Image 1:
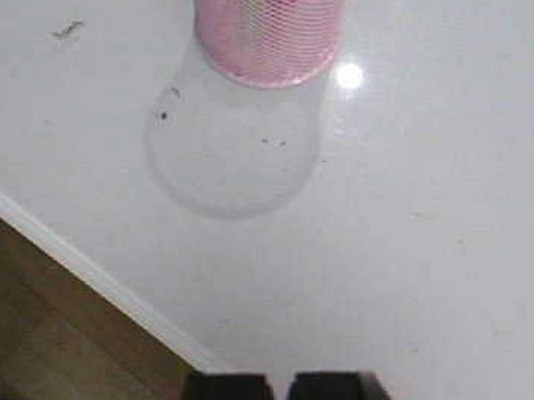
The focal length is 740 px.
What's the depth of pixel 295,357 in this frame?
35.0 cm

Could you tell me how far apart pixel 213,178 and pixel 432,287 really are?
12.4 cm

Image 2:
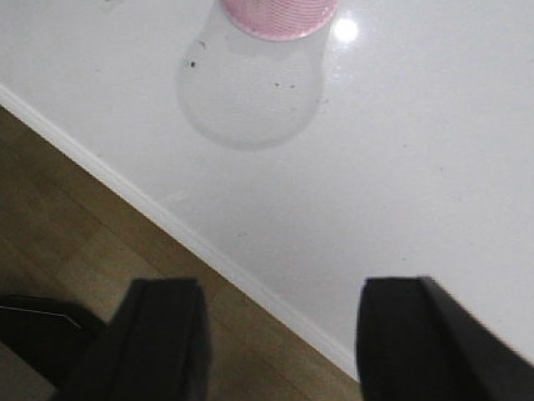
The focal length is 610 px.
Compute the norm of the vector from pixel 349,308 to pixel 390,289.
24.5 cm

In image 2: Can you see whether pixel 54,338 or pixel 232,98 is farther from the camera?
Pixel 54,338

